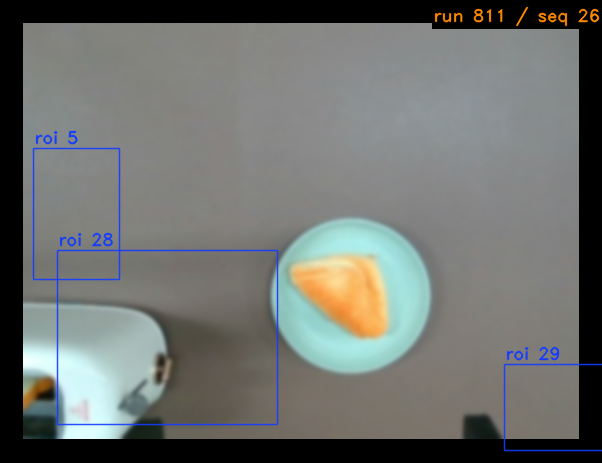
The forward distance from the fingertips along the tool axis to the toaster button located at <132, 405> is 353 mm.
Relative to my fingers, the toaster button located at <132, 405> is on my left.
